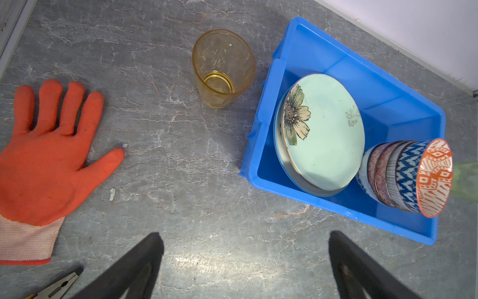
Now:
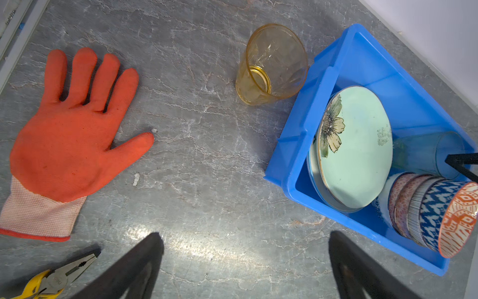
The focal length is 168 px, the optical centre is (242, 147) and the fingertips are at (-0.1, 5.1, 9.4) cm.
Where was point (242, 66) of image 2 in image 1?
[195, 73]
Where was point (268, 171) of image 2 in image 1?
[241, 167]
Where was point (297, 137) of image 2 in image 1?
[256, 128]
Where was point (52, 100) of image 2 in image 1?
[21, 131]
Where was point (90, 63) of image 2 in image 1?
[55, 93]
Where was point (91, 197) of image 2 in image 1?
[69, 217]
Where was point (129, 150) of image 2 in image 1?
[100, 166]
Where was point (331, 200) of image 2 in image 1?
[307, 186]
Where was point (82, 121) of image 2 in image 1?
[52, 146]
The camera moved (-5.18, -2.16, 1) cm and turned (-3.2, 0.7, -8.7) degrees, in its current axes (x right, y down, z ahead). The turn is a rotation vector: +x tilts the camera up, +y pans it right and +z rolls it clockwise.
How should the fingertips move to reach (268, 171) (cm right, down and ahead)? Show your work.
In image 1: (241, 167)
Lens distortion: small
Corrected for the turn = (241, 167) rotated by (3.2, -0.7, 8.7) degrees = (237, 157)
Shift in x = 237 − 268 = -31 px
Pixels from centre = 237 − 242 = -5 px
Depth = (focal length × move right − pixels from centre × move ahead) / shift = (168 × (-5.18) − (-5) × 1) / (-31) = (-870.24 − (-5)) / (-31) = -865.24 / (-31) = 27.9 cm
Right of the camera ≈ 4.4 cm
Down from the camera ≈ 3.7 cm
Offset = (right, down, depth) − fingertips = (4.4, 3.7, 27.9) − (-0.1, 5.1, 9.4) = (4.5, -1.4, 18.5) cm
Is that point where the fingertips would close? no
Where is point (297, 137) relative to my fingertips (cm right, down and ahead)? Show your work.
In image 1: (256, 128)
Lens distortion: small
Corrected for the turn = (256, 128) rotated by (3.2, -0.7, 8.7) degrees = (257, 121)
Shift in x = 257 − 297 = -40 px
Pixels from centre = 257 − 242 = 15 px
Depth = (focal length × move right − pixels from centre × move ahead) / shift = (168 × (-5.18) − 15 × 1) / (-40) = (-870.24 − 15) / (-40) = -885.24 / (-40) = 22.1 cm
Right of the camera = (x − centre x) × depth / focal length = (297 − 242) × 22.1 / 168 = 7.2 cm
Down from the camera = (y − centre y) × depth / focal length = (137 − 147) × 22.1 / 168 = -1.3 cm
Offset = (right, down, depth) − fingertips = (7.2, -1.3, 22.1) − (-0.1, 5.1, 9.4) = (7.3, -6.4, 12.7) cm
Is that point where the fingertips would close? no
